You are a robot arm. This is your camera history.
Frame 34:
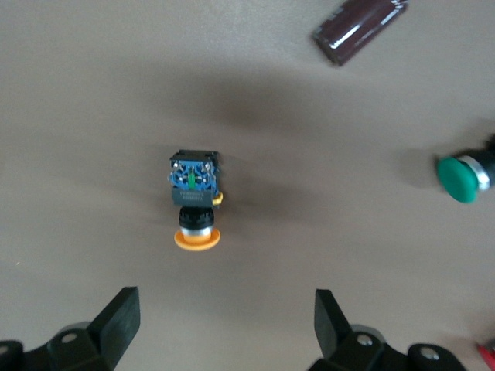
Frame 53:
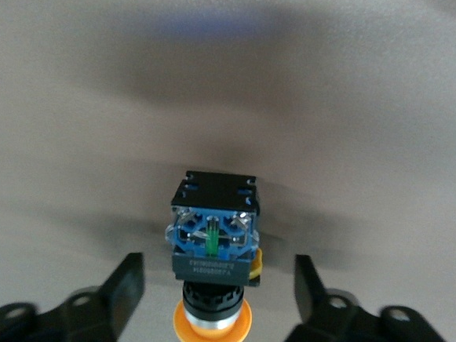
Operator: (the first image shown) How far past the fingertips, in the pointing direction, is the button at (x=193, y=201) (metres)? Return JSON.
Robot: {"estimate_m": 0.076}
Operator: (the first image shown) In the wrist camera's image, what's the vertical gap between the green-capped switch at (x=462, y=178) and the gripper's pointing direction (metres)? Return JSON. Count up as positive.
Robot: {"up_m": 0.059}
